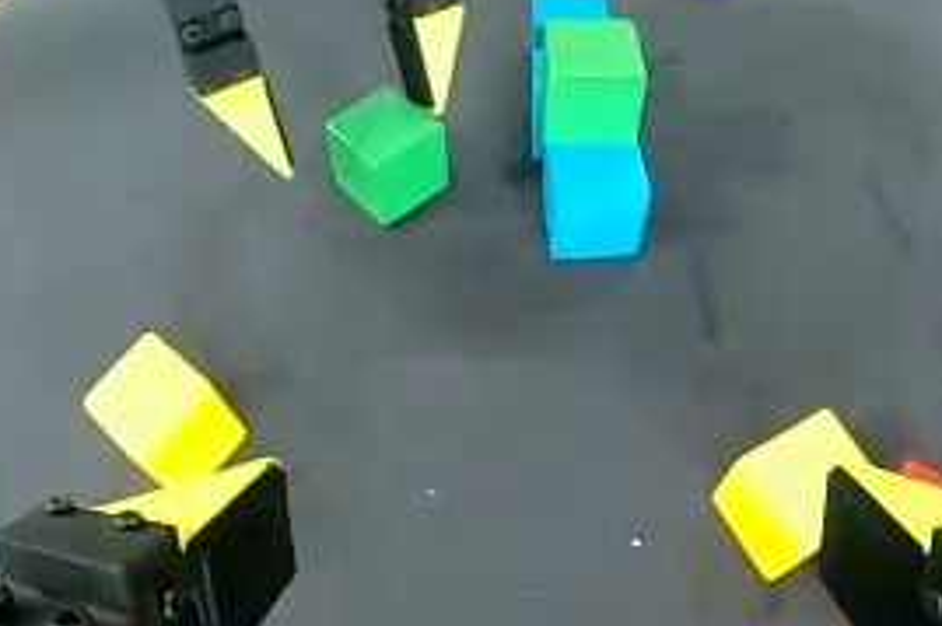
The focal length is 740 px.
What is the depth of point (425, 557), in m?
0.177
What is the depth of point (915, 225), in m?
0.264
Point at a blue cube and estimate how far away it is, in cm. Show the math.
Position in the image: (597, 183)
Edge pixels: (598, 145), (598, 257)
Apparent size = 257 - 145 = 112 px
Real size ~ 3.6 cm
Depth = focal length * real size / apparent size = 740 * 3.6 / 112 = 23.8 cm
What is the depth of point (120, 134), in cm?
27.4
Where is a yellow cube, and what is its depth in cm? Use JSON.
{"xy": [152, 403], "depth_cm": 16.7}
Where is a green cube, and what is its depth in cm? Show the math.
Position in the image: (386, 141)
Edge pixels: (357, 105), (423, 203)
Apparent size = sqrt((423 - 357)**2 + (203 - 105)**2) = 118 px
Real size ~ 4.1 cm
Depth = focal length * real size / apparent size = 740 * 4.1 / 118 = 25.7 cm
